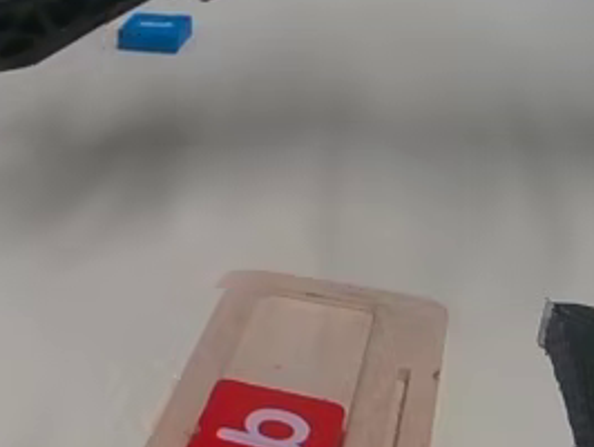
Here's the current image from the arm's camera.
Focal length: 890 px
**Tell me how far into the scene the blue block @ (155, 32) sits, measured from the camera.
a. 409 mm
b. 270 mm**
a.

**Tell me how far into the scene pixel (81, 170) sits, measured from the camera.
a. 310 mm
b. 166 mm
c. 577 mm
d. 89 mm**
a.

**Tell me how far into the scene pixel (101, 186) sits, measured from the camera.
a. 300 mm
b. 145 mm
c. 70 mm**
a.

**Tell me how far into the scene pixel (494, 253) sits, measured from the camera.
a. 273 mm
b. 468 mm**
a.

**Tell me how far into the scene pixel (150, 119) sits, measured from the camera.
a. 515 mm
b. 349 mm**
b.

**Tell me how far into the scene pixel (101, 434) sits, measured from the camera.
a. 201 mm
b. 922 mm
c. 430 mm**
a.

